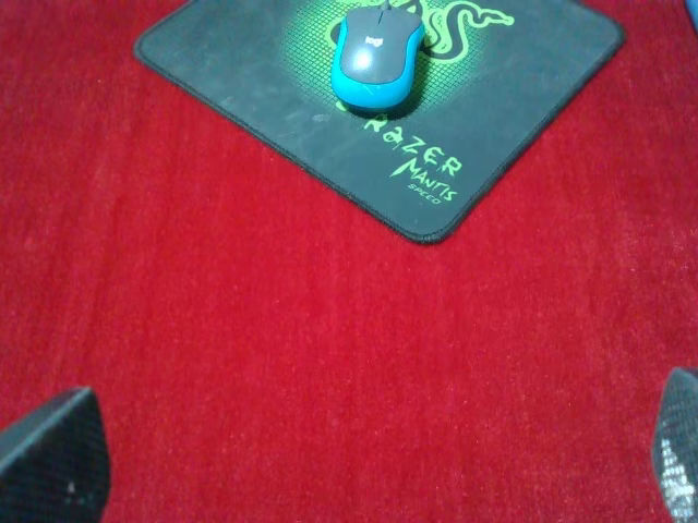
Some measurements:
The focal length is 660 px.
Find the distance between the spot at pixel (x=624, y=378) and the camera. Measure in cm. Return JSON. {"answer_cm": 35.6}
Estimate depth: the spot at pixel (x=207, y=272). Measure in cm. Return JSON. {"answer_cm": 38.9}
What's the range from the camera to the spot at pixel (x=440, y=367)? Measure in cm. Return JSON. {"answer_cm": 35.9}
Judging from the image, how far is the spot at pixel (x=171, y=352) from the spot at pixel (x=207, y=272)? Measure in cm. Return JSON. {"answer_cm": 5.2}
How much distance separates the camera from the spot at pixel (x=515, y=128)? Measure in cm. Return JSON. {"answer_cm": 43.9}
Which of these is closer to the viewer: the spot at pixel (x=171, y=352) or the spot at pixel (x=170, y=130)? Return JSON. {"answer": "spot at pixel (x=171, y=352)"}
What's the distance to the spot at pixel (x=182, y=208) from the camera position? Measure in cm. Return JSON. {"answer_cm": 41.2}
